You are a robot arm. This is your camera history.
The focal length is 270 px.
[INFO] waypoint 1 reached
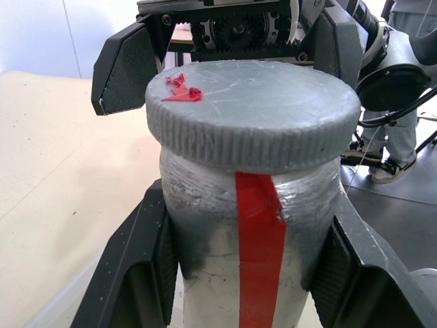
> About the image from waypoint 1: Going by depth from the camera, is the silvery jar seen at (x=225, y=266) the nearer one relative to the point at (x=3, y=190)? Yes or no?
yes
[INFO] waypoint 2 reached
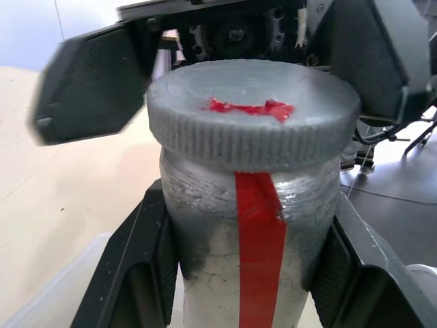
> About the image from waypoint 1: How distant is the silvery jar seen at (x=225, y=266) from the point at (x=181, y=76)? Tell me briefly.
Close to 4.9 cm.
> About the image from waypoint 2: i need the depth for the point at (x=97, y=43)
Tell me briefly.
Depth: 7.2 cm.
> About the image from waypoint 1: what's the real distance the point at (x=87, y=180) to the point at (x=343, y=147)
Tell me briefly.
About 37.3 cm.
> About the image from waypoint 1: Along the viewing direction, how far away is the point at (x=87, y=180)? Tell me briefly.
Somewhere near 36.6 cm.
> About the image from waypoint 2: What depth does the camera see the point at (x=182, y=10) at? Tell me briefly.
I'd say 9.7 cm.
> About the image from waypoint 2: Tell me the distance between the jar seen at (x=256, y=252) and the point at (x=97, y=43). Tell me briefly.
Looks like 6.8 cm.
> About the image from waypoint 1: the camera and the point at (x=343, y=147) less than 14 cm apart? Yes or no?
yes
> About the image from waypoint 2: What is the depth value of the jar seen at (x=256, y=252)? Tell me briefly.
Its depth is about 6.0 cm.
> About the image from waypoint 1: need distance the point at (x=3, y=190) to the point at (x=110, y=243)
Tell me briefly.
38.5 cm
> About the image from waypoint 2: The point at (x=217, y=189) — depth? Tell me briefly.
I'd say 5.6 cm.
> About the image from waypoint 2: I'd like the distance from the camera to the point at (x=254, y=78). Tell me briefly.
I'd say 7.0 cm.
